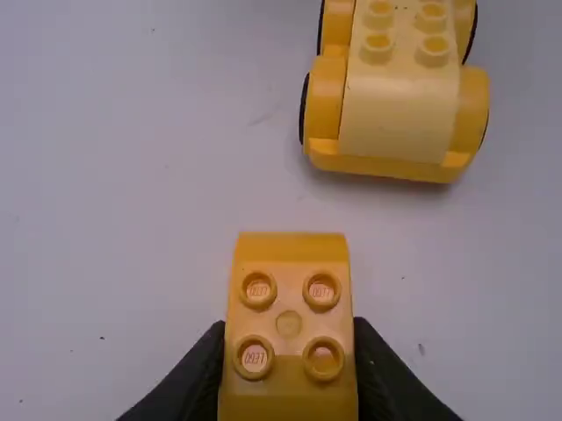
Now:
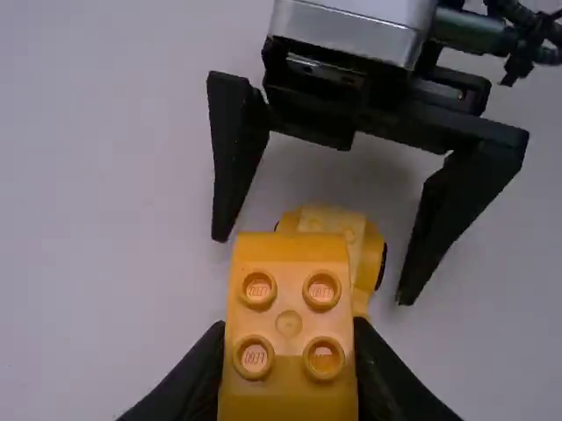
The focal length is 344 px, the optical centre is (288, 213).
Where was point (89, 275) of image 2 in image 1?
[88, 103]
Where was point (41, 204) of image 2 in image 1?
[15, 42]
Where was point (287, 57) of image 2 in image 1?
out of view
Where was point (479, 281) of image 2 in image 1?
out of view
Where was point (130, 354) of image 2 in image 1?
[154, 173]
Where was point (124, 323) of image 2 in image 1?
[141, 143]
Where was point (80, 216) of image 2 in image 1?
[67, 48]
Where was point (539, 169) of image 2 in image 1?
out of view
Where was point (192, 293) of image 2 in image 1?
[224, 105]
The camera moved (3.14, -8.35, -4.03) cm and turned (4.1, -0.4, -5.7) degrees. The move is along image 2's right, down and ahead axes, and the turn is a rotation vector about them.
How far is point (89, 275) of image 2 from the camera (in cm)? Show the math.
In image 1: (88, 103)
Lens distortion: small
Without the rotation = (88, 103) rotated by (-4.1, 0.4, 5.7) degrees = (106, 111)
Disparity in y = 111 − 275 = -164 px
Pixels from centre = 111 − 213 = -102 px
Depth = (focal length × move down − pixels from centre × move ahead) ÷ disparity = (344 × (-8.35) − (-102) × (-4.03)) ÷ (-164) = (-2872.4 − 411.06) ÷ (-164) = -3283.46 ÷ (-164) = 20.0 cm
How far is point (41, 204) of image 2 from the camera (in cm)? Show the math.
In image 1: (15, 42)
Lens distortion: small
Without the rotation = (15, 42) rotated by (-4.1, 0.4, 5.7) degrees = (45, 48)
Disparity in y = 48 − 204 = -156 px
Pixels from centre = 48 − 213 = -165 px
Depth = (focal length × move down − pixels from centre × move ahead) ÷ disparity = (344 × (-8.35) − (-165) × (-4.03)) ÷ (-156) = (-2872.4 − 664.95) ÷ (-156) = -3537.35 ÷ (-156) = 22.7 cm
